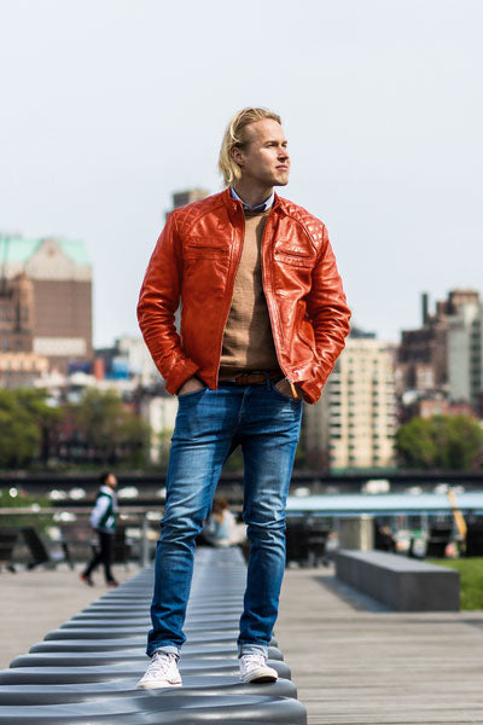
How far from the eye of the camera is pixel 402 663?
863cm

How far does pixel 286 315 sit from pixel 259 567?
93cm

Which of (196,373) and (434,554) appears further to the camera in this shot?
(434,554)

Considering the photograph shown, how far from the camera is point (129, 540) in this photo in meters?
26.3

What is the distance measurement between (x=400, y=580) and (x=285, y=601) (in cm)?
297

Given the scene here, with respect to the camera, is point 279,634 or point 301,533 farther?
point 301,533

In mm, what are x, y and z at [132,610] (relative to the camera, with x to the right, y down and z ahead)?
(-648, 1472, 8258)

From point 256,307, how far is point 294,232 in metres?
0.34

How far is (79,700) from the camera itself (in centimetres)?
445

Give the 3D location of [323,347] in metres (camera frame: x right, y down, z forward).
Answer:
(0.30, -0.06, 5.15)

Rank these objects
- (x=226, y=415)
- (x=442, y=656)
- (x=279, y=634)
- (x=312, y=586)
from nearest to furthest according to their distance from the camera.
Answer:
(x=226, y=415) < (x=442, y=656) < (x=279, y=634) < (x=312, y=586)

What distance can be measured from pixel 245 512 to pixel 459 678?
307 cm

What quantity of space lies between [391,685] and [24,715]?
366cm

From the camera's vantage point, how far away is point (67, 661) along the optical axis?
5387 mm

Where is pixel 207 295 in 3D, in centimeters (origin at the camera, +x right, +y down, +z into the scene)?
(-13, -24, 506)

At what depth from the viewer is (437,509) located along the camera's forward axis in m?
23.6

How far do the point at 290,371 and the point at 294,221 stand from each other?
61 centimetres

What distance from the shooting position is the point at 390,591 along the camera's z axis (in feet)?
44.5

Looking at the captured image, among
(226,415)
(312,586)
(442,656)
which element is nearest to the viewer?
(226,415)

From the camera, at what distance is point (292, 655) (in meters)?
9.34

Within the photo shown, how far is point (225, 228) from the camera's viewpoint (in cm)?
514

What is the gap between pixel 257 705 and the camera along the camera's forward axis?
438 centimetres

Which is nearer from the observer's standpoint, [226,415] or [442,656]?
[226,415]
